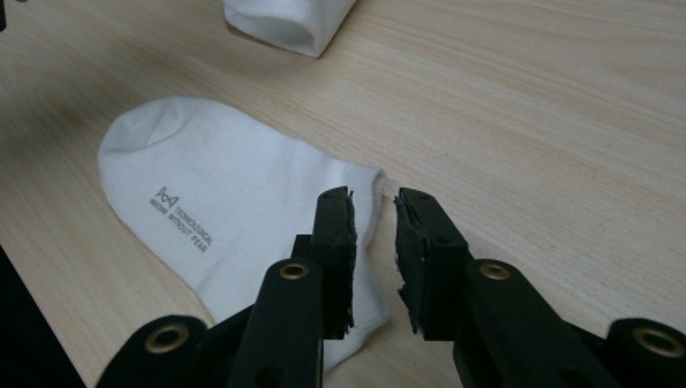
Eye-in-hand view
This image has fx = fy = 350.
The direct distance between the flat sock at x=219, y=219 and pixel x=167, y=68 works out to 126 millimeters.
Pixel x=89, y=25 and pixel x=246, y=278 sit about 264 millimeters from each other.
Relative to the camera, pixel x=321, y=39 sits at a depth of 196 millimeters.
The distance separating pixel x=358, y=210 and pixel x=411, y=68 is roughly 86 millimeters.
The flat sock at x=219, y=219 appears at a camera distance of 160 millimeters.
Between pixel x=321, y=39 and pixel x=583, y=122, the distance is 136 millimeters.
